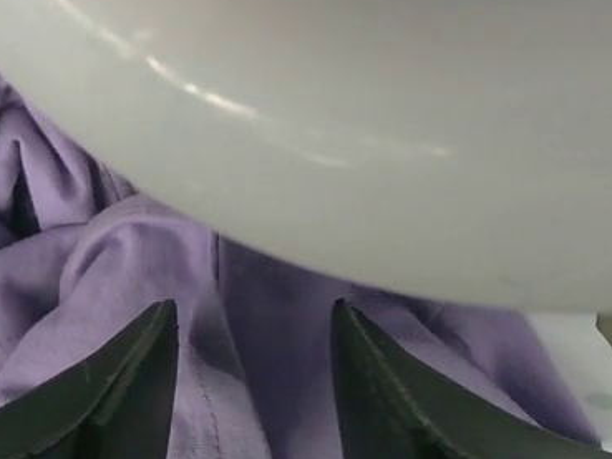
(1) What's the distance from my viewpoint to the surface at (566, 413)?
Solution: Roughly 15.7 centimetres.
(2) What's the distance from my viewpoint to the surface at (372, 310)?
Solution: Roughly 15.5 centimetres.
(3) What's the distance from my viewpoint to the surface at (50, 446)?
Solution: Roughly 6.6 centimetres.
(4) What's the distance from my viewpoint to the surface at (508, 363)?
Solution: Roughly 15.4 centimetres.
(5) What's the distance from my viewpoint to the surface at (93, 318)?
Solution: Roughly 16.2 centimetres.
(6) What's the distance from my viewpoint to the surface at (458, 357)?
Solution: Roughly 14.9 centimetres.
